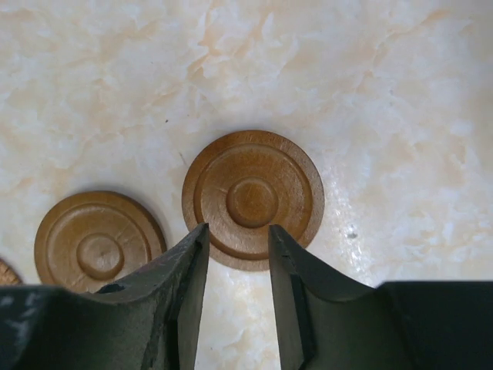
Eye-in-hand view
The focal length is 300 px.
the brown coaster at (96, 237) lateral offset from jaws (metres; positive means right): -0.119
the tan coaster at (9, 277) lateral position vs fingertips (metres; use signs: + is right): -0.199
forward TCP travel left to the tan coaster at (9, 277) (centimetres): 2.5
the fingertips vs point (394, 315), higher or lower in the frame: higher
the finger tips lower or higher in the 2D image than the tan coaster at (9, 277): higher
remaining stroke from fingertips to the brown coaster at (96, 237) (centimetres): 4.7
